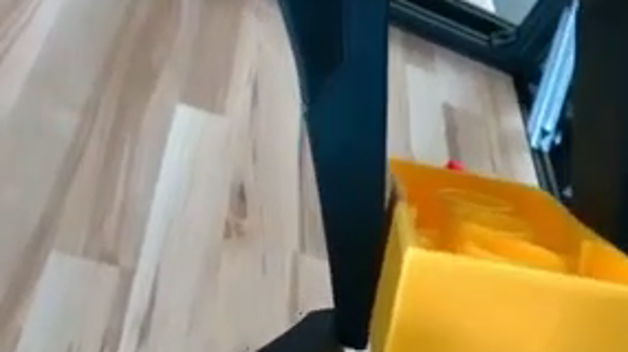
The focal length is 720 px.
Input: What is the distance between the camera and the yellow brick seen at (516, 317)? Reply in plain English.
Output: About 7.7cm from the camera.
Input: Can you tell how far the spot at (225, 163) is from the camera? Reply in plain English.
Output: About 49.2cm.
Input: Is the spot at (307, 157) set back farther from the camera than the spot at (157, 300)?
Output: yes
Input: What is the distance between the camera and the spot at (353, 133)? Reply in plain English.
Output: Roughly 9.7cm from the viewpoint.
